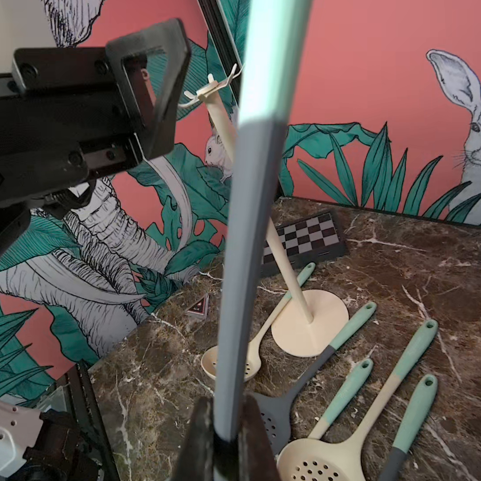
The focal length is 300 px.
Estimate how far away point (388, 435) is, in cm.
36.8
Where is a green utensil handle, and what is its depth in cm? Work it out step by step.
Position in the image: (362, 316)
Edge pixels: (331, 346), (375, 303)
Span in the image = √((375 − 331)² + (346 − 303)²) = 62 px
Actual span ≈ 10.7 cm
Distance = focal length × actual span ÷ span in the image = 300 × 10.7 ÷ 62 = 51.8 cm
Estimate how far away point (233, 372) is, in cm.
7.2
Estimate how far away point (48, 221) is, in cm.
64.1
